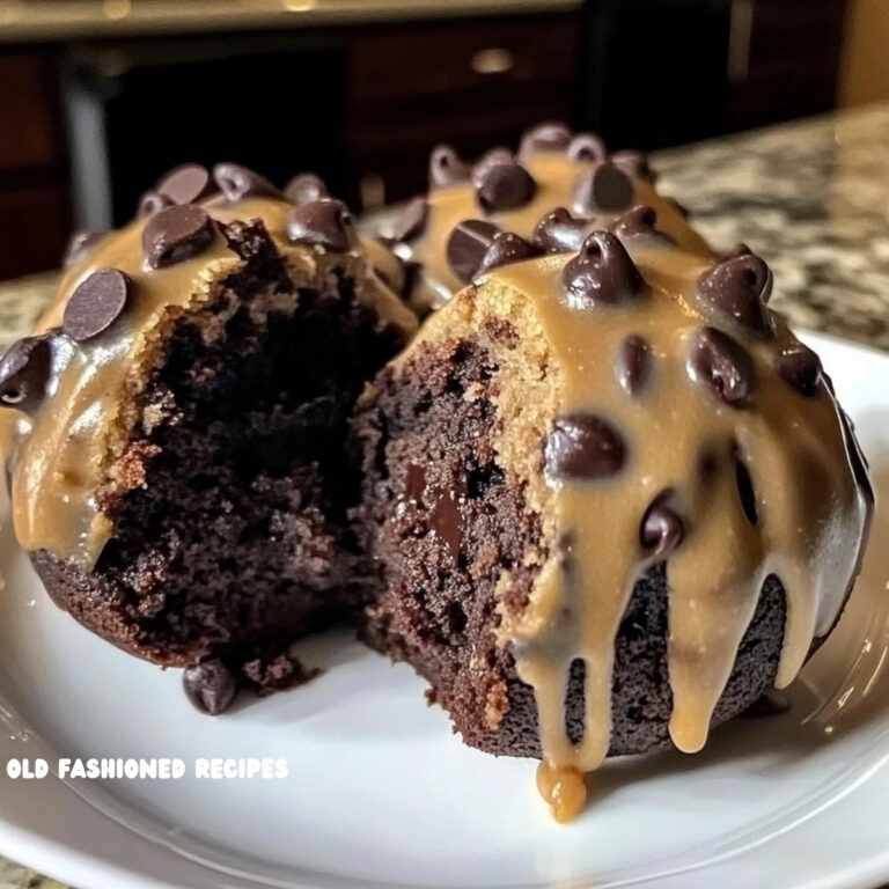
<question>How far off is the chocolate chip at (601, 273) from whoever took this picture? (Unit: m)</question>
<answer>About 0.251 meters</answer>
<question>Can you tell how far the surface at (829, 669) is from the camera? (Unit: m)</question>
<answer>About 0.284 meters</answer>
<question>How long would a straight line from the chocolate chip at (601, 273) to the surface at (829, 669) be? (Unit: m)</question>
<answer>About 0.077 meters</answer>
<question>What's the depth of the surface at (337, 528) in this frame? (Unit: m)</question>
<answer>About 0.305 meters</answer>
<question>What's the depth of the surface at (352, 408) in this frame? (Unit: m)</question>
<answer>About 0.308 meters</answer>
